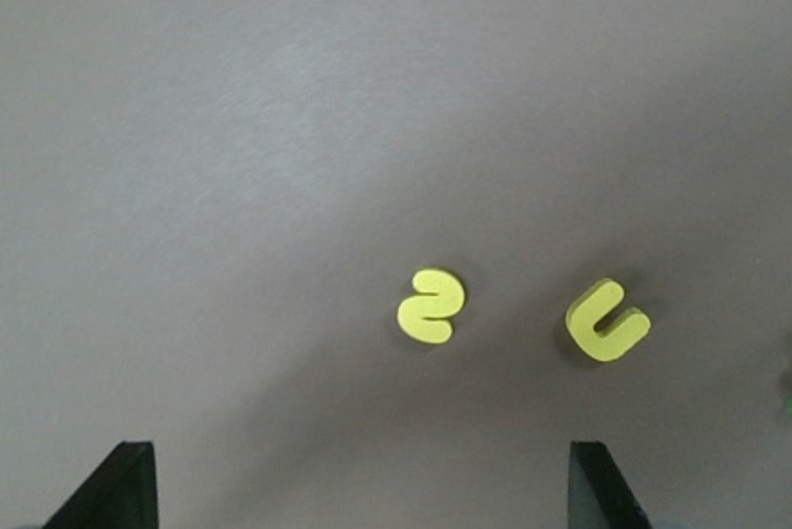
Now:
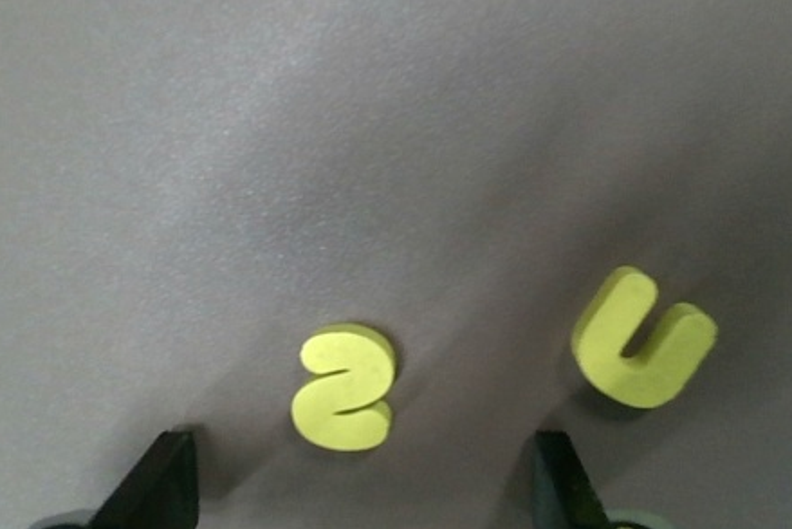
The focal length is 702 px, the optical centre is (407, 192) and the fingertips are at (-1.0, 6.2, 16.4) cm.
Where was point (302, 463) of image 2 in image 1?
[391, 346]
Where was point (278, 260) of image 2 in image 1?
[411, 221]
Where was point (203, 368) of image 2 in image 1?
[351, 274]
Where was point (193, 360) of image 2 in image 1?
[347, 268]
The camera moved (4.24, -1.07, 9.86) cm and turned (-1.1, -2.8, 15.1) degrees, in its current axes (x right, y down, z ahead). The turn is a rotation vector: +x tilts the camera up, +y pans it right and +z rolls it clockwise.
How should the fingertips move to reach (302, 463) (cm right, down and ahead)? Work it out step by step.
Same point in image 1: (391, 346)
Lens distortion: small
With the camera's turn undone = (391, 346) rotated by (1.1, 2.8, -15.1) degrees = (464, 327)
Parallax in x = 464 - 302 = 162 px
Pixels from centre = 464 - 407 = 57 px
Depth = (focal length * move right - pixels from centre * move ahead) / parallax = (702 * 4.24 - 57 * 9.86) / 162 = (2976.48 - 562.02) / 162 = 2414.46 / 162 = 14.9 cm
Right of the camera = (x - centre x) * depth / focal length = (302 - 407) * 14.9 / 702 = -2.2 cm
Down from the camera = (y - centre y) * depth / focal length = (463 - 192) * 14.9 / 702 = 5.8 cm
Offset = (right, down, depth) - fingertips = (-2.2, 5.8, 14.9) - (-1.0, 6.2, 16.4) = (-1.2, -0.4, -1.5) cm
Between the fingers? yes
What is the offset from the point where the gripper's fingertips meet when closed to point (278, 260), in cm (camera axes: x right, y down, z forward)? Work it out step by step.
Same point in image 1: (411, 221)
Lens distortion: small
With the camera's turn undone = (411, 221) rotated by (1.1, 2.8, -15.1) degrees = (451, 201)
Parallax in x = 451 - 278 = 173 px
Pixels from centre = 451 - 407 = 44 px
Depth = (focal length * move right - pixels from centre * move ahead) / parallax = (702 * 4.24 - 44 * 9.86) / 173 = (2976.48 - 433.84) / 173 = 2542.64 / 173 = 14.7 cm
Right of the camera = (x - centre x) * depth / focal length = (278 - 407) * 14.7 / 702 = -2.7 cm
Down from the camera = (y - centre y) * depth / focal length = (260 - 192) * 14.7 / 702 = 1.4 cm
Offset = (right, down, depth) - fingertips = (-2.7, 1.4, 14.7) - (-1.0, 6.2, 16.4) = (-1.7, -4.8, -1.7) cm
Between the fingers? no
